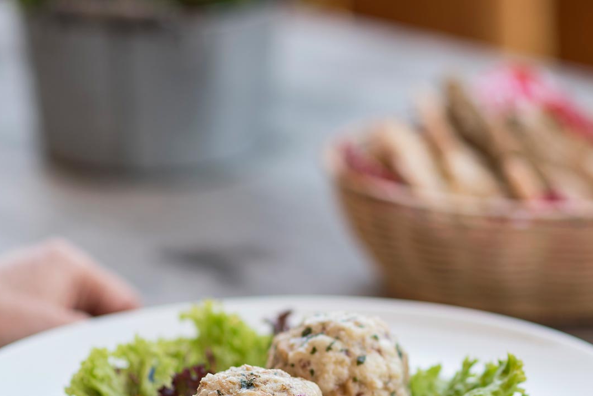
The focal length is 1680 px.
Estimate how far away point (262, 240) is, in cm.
103.6
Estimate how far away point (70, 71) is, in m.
1.142
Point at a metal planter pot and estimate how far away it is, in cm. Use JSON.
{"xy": [149, 79], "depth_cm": 114.0}
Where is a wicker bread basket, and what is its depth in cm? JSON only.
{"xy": [559, 254], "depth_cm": 87.2}
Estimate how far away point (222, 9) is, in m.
1.147
